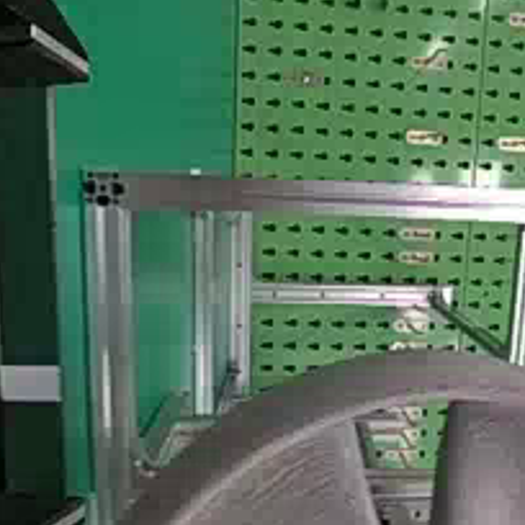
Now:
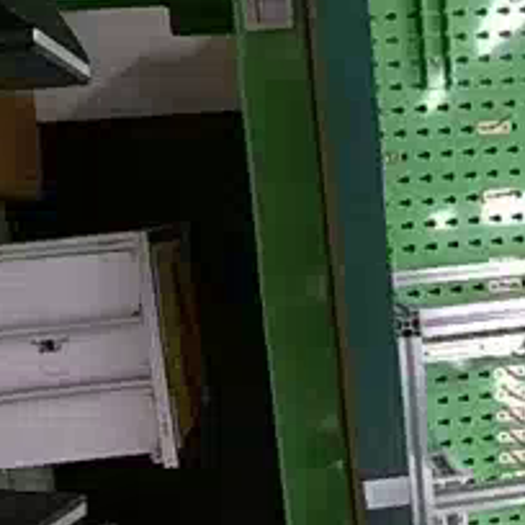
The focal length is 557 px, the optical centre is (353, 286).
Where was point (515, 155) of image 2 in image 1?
[447, 97]
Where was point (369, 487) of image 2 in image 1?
[4, 371]
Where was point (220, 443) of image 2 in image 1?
hidden
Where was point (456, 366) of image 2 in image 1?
[354, 312]
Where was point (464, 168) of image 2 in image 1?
[390, 103]
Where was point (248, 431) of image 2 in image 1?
hidden
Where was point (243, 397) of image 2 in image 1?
hidden
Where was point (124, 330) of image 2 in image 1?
out of view
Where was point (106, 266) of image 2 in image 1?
out of view
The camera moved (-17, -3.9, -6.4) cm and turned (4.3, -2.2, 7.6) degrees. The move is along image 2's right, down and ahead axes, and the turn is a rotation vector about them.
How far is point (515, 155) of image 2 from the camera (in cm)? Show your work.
Match in image 1: (447, 97)
Lens distortion: small
Corrected for the turn = (447, 97) rotated by (-4.3, 2.2, -7.6) degrees = (444, 130)
Parallax in x = 444 − 515 = -71 px
Pixels from centre = 444 − 353 = 91 px
Depth = (focal length × move right − pixels from centre × move ahead) ÷ parallax = (557 × (-17) − 91 × (-6.4)) ÷ (-71) = (-9469 − (-582.4)) ÷ (-71) = -8886.6 ÷ (-71) = 125.2 cm
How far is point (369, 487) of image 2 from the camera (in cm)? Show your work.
Match in image 1: (4, 371)
Lens distortion: small
Corrected for the turn = (4, 371) rotated by (-4.3, 2.2, -7.6) degrees = (44, 456)
Parallax in x = 44 − 369 = -325 px
Pixels from centre = 44 − 353 = -309 px
Depth = (focal length × move right − pixels from centre × move ahead) ÷ parallax = (557 × (-17) − (-309) × (-6.4)) ÷ (-325) = (-9469 − 1977.6) ÷ (-325) = -11446.6 ÷ (-325) = 35.2 cm
